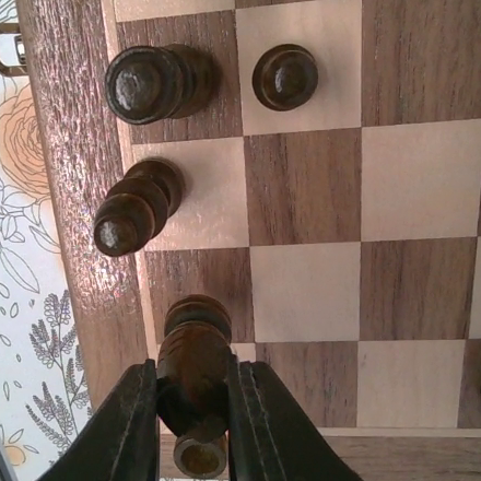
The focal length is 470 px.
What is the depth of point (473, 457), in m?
0.14
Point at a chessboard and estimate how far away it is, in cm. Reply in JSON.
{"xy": [384, 223], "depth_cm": 12.4}
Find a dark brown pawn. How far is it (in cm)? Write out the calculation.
Pixel: (283, 70)
Opposite edges: (285, 45), (285, 109)
Span in pixels = 109 − 45 = 64 px
Real span ≈ 1.2 cm
Distance from the camera = focal length × real span ÷ span in pixels = 470 × 1.2 ÷ 64 = 8.8 cm
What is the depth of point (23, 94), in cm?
15.0
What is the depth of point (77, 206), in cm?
13.4
